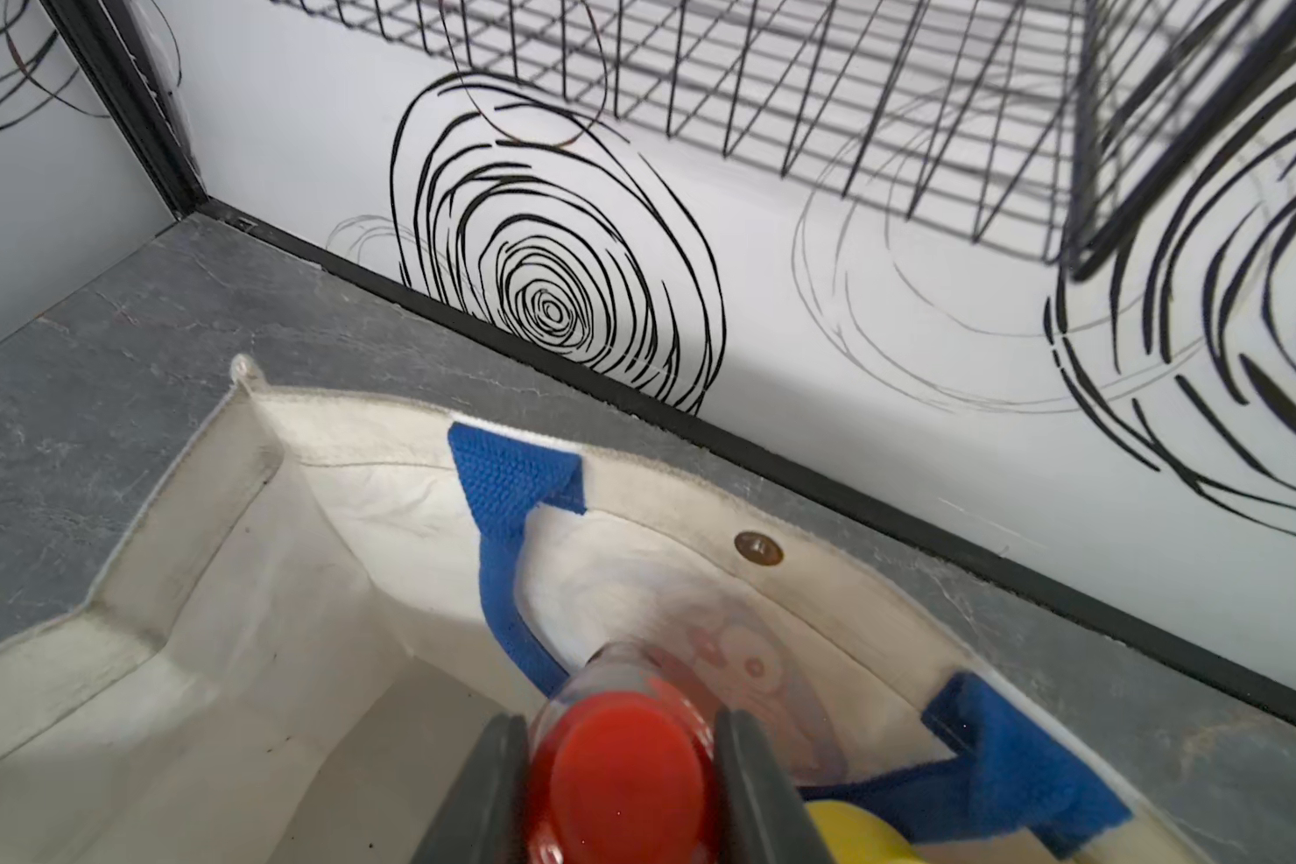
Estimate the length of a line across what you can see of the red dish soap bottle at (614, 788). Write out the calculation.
Actual size ≈ 2.6 cm
Edge pixels: (527, 787), (717, 790)
Size in the image = sqrt((717 - 527)^2 + (790 - 787)^2) = 190 px
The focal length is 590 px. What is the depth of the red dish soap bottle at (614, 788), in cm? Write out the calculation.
Depth = focal length * actual size / size in the image = 590 * 2.6 / 190 = 8.1 cm
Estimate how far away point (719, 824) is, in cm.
8.1
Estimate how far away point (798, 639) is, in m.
0.175
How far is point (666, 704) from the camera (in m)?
0.087
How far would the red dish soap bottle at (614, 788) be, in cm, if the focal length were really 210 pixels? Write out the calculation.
Depth = focal length * actual size / size in the image = 210 * 2.6 / 190 = 2.9 cm
